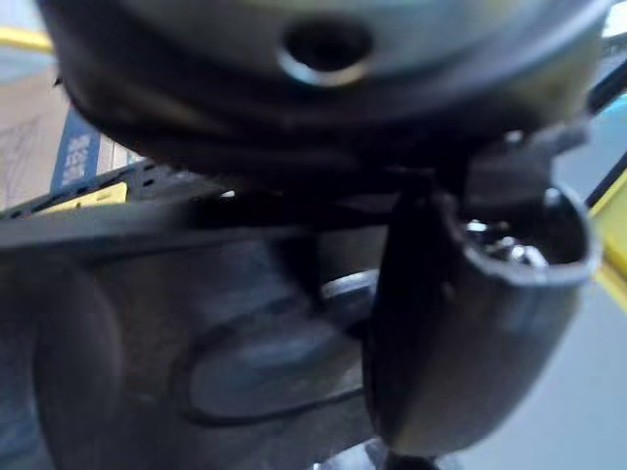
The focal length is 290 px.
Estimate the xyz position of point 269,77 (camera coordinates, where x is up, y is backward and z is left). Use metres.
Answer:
(0.025, -0.043, 0.008)

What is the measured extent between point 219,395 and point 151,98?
73 millimetres

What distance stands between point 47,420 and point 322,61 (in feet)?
0.290

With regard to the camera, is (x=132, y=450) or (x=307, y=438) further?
(x=307, y=438)

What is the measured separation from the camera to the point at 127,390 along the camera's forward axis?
2.75 inches

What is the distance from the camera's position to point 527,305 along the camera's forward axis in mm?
46

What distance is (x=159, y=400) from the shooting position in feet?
0.246

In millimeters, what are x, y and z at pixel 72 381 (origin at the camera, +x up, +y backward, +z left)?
(-28, -62, 54)

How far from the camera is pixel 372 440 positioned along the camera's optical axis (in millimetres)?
106

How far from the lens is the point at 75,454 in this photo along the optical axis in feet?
0.216

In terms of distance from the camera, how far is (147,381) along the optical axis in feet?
0.235

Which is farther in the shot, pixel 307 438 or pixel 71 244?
pixel 307 438

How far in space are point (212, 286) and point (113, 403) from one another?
0.036 m

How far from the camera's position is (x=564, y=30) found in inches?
1.59

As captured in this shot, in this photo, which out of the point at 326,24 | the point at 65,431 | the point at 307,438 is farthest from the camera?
the point at 307,438

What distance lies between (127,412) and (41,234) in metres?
0.047

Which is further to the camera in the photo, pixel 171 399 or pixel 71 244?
pixel 171 399

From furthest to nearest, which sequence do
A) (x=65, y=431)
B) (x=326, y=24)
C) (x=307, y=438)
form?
(x=307, y=438) → (x=65, y=431) → (x=326, y=24)

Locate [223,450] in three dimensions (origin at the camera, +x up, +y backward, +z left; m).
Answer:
(-0.061, -0.089, 0.032)

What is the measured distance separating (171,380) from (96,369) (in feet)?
0.055

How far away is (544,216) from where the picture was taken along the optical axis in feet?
0.177

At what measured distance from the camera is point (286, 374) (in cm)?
8.5

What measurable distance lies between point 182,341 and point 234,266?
0.023 meters
